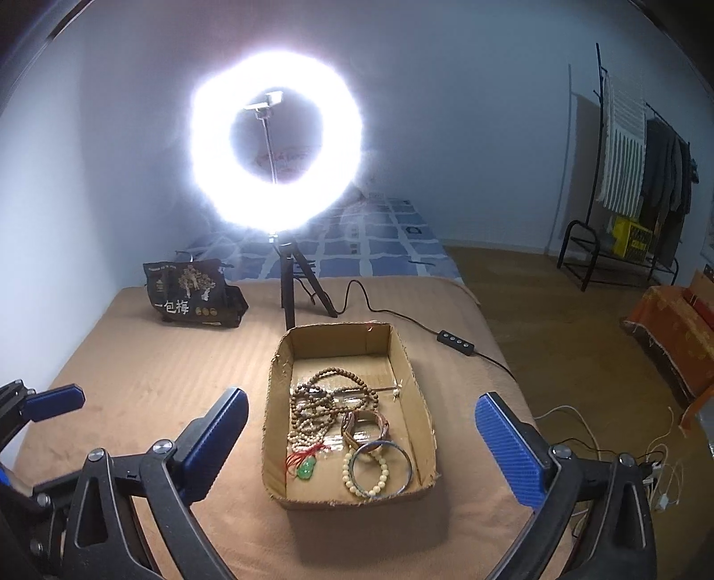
Need the farther of the spot at [263, 489] and the shallow cardboard box at [276, 375] from the camera. Answer: The shallow cardboard box at [276, 375]
Need the farther of the dark printed bag at [192, 295] and the spot at [202, 406] from the camera. Answer: The dark printed bag at [192, 295]
Need the farther of the small tripod at [290, 286] and the spot at [425, 206] from the camera. Answer: The spot at [425, 206]
Need the farther of the spot at [477, 142] and the spot at [268, 222] from the camera. Answer: The spot at [477, 142]
